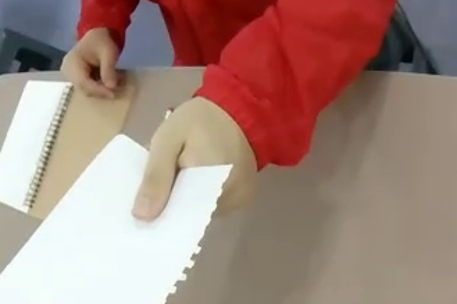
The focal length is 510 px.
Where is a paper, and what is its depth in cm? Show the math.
Location: (18, 160)
Edges: (6, 202), (48, 82)
Size in pixels = √((48 − 6)² + (202 − 82)²) = 127 px
Physical size ≈ 20.7 cm
Distance = focal length × physical size / size in pixels = 510 × 20.7 / 127 = 83.1 cm
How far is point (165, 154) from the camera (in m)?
0.340
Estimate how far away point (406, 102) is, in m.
0.417
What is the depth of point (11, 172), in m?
0.791
